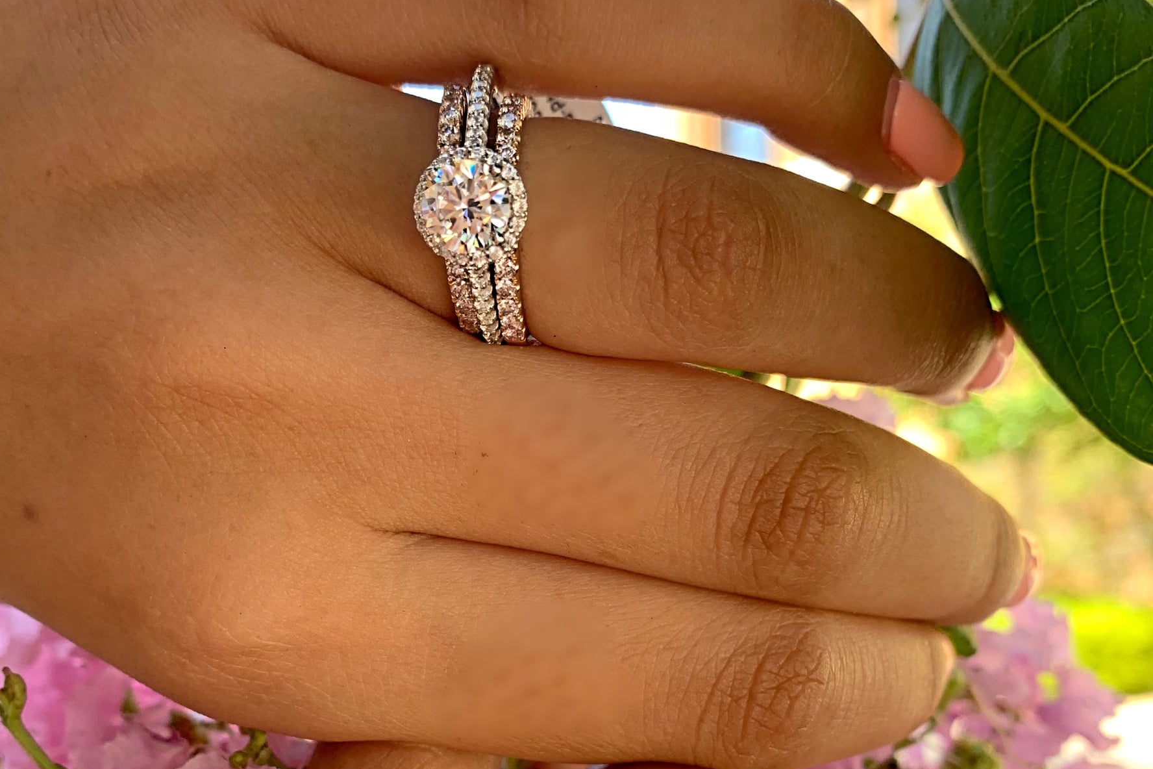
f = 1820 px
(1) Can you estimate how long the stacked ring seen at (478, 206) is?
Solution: 2.0 cm
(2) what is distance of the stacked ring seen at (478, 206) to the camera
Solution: 13.2 cm
